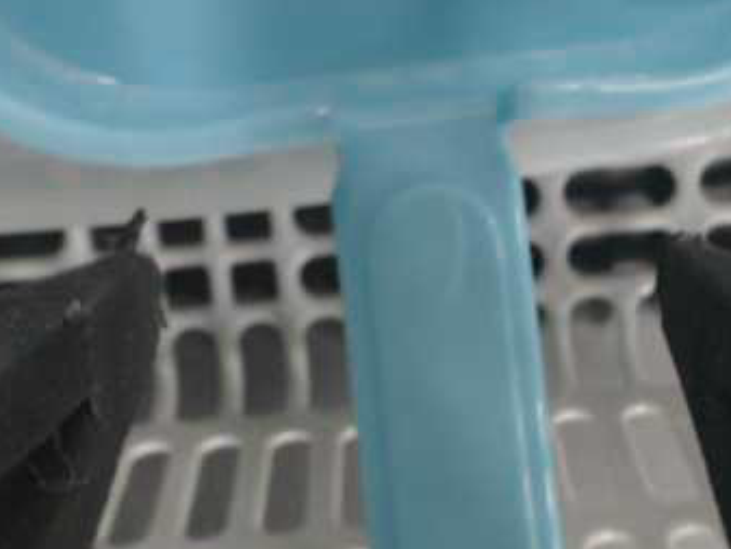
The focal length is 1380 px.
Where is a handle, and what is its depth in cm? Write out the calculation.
Location: (443, 422)
Opposite edges: (357, 401), (542, 380)
Apparent size = sqrt((542 - 357)^2 + (401 - 380)^2) = 186 px
Actual size ≈ 2.4 cm
Depth = focal length * actual size / apparent size = 1380 * 2.4 / 186 = 17.8 cm
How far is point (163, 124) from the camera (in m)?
0.175
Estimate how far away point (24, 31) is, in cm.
18.5
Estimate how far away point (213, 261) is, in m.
0.264
